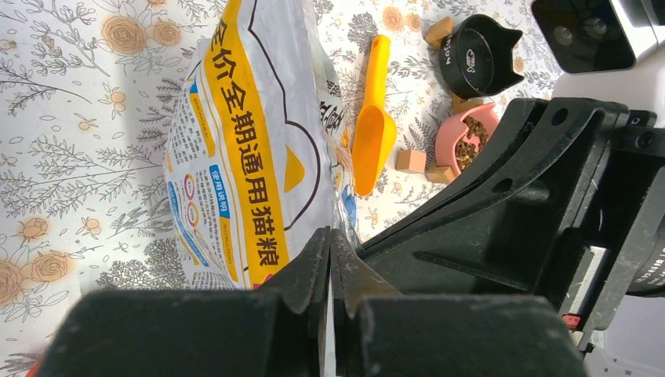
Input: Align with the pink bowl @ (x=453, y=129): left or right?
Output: Pretty sure it's right.
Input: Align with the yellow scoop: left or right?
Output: Pretty sure it's right.
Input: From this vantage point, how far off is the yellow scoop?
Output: The yellow scoop sits about 434 mm away.
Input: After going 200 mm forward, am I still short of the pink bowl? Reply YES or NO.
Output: YES.
